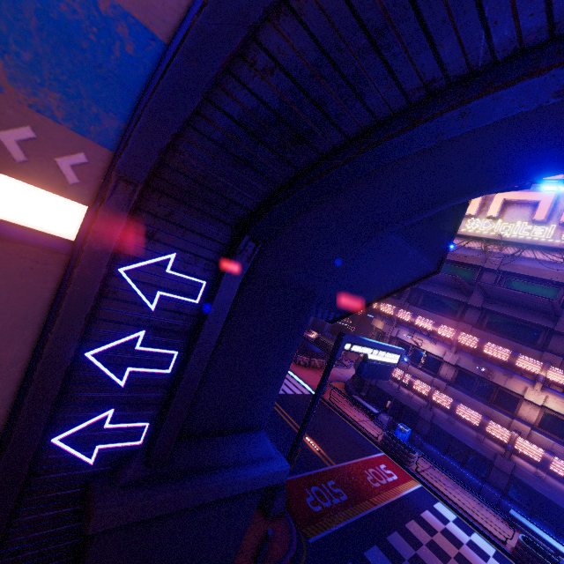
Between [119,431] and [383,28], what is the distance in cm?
661

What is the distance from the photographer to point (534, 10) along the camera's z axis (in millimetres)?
2135

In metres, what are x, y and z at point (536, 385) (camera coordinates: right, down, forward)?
(15.81, 6.44, 17.53)

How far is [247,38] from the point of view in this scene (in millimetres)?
2385

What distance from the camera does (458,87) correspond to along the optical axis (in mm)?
2768

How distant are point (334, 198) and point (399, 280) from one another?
250 inches

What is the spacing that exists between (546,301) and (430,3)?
19.9 m

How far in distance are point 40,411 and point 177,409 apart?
203cm

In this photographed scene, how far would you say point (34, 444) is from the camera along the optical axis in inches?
159

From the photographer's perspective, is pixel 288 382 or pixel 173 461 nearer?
pixel 173 461

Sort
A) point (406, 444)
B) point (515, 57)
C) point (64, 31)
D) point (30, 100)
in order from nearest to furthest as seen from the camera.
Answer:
point (515, 57), point (64, 31), point (30, 100), point (406, 444)

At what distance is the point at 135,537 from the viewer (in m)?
5.34

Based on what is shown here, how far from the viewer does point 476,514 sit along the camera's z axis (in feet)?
50.4

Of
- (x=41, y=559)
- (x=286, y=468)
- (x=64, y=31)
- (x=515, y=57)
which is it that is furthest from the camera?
(x=286, y=468)

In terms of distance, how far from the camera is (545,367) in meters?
17.0

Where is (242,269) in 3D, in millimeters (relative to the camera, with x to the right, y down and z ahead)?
(-728, -237, 5234)

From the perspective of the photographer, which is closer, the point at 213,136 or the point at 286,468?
the point at 213,136

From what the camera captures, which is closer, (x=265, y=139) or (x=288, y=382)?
(x=265, y=139)

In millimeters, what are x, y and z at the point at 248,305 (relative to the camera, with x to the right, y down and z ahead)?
(-699, 494, 5965)

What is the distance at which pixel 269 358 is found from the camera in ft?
22.1

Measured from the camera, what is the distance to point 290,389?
23.2 meters

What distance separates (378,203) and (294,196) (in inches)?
75.7

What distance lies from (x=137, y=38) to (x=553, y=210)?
25101 millimetres
